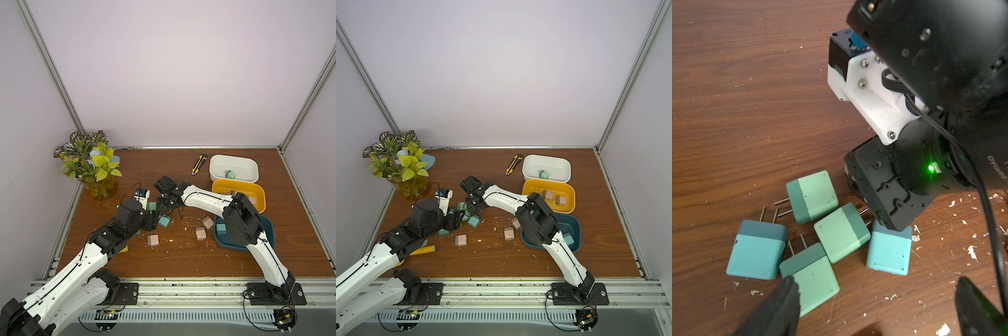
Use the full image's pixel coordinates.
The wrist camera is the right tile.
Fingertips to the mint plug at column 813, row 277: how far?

13.0 centimeters

